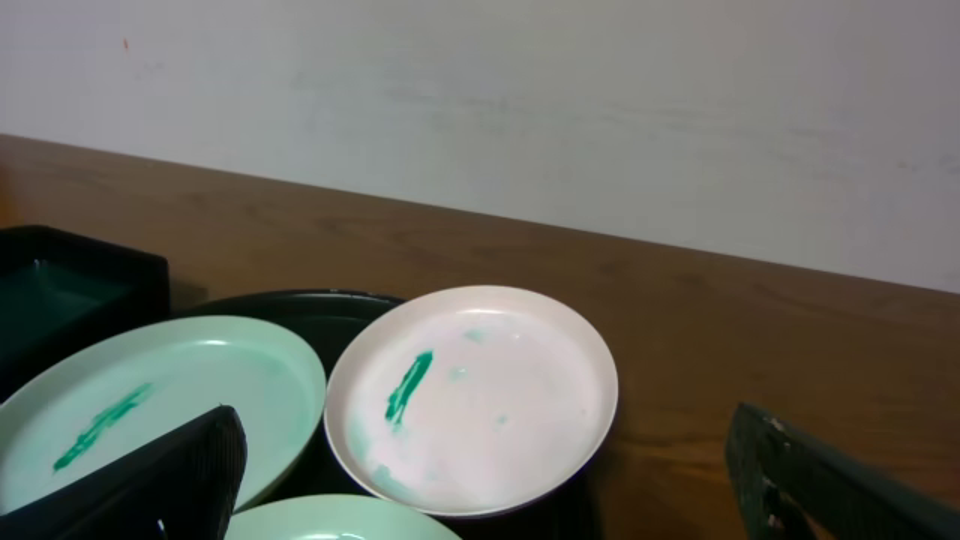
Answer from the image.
**What's the left-right separation from the fingertips to the plate at column 471, row 395, in meters? Tell me briefly.**
My estimate is 0.004 m left.

**The plate at column 471, row 395 is how far from the camera, in meters? Tell me briefly.**
Its depth is about 0.325 m.

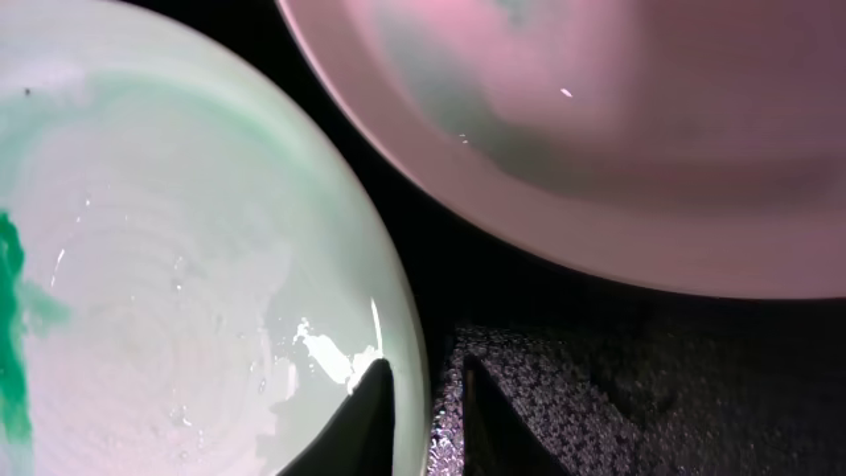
**What's the left-right separation from the fingertips to the plate at column 206, row 306, in meters? Tell me briefly.**
My estimate is 0.061 m left.

**The plate at column 206, row 306 is how far from the camera, in meters? Tell me briefly.**
Its depth is about 0.124 m.

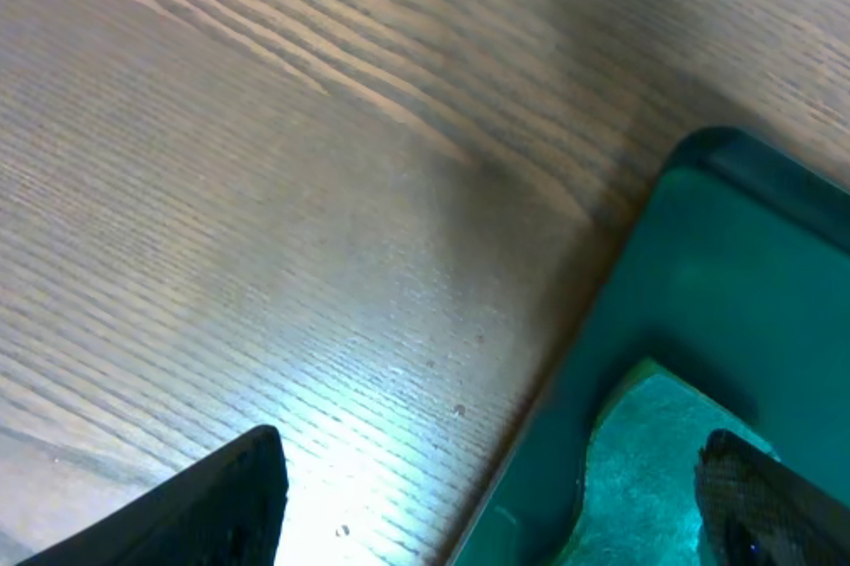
**What's the left-right separation from the fingertips to the green tray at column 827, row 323, in meters? Tell me briefly.**
My estimate is 0.159 m right.

**The soft green sponge is how far from the camera, in meters? Tell me briefly.**
Its depth is about 0.222 m.

